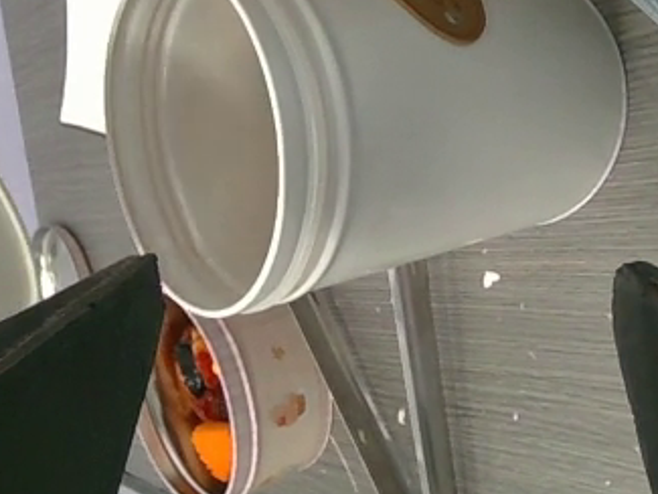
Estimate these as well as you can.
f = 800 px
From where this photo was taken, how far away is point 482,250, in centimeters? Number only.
35.4
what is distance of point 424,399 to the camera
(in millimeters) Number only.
388
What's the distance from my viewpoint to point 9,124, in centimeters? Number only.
85.4
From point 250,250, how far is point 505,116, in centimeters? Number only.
10.0
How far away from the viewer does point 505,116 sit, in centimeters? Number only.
24.0
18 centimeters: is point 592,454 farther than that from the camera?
Yes
